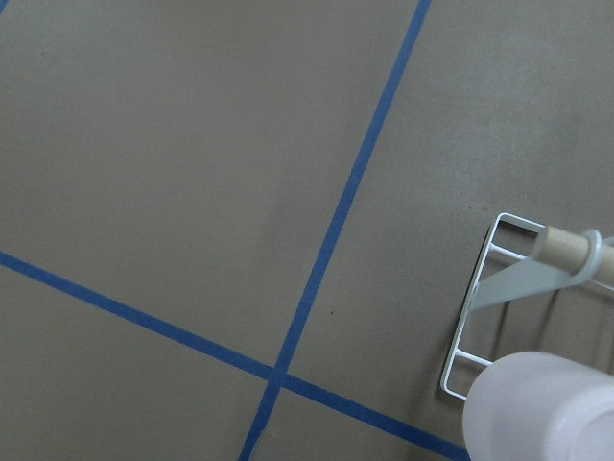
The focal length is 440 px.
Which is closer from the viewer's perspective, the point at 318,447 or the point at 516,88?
the point at 318,447

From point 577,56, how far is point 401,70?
0.139 m

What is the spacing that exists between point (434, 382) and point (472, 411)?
92 mm

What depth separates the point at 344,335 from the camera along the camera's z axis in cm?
32.4

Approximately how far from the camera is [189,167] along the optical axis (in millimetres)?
373

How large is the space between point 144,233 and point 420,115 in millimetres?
245

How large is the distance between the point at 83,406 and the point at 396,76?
1.179 feet

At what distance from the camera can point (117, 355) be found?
34.1 cm

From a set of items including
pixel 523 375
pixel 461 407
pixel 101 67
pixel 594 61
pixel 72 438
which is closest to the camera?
pixel 523 375

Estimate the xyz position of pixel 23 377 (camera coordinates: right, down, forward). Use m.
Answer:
(-0.223, 0.117, 0.346)

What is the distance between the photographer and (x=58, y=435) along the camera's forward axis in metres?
0.332

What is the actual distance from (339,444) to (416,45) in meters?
0.319

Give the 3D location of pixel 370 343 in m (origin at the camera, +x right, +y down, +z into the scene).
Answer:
(0.045, 0.082, 0.320)

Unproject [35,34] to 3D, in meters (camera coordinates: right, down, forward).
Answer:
(-0.266, -0.190, 0.430)

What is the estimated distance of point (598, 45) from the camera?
13.97 inches

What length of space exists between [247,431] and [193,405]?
0.044m

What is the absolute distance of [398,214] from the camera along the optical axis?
341 mm

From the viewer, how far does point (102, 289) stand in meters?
0.356

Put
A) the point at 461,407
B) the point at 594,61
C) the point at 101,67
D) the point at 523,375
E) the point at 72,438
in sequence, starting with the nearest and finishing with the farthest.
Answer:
the point at 523,375, the point at 461,407, the point at 72,438, the point at 594,61, the point at 101,67

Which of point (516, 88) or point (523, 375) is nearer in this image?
point (523, 375)

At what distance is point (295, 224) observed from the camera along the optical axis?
13.77 inches

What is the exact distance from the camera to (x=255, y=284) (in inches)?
13.45
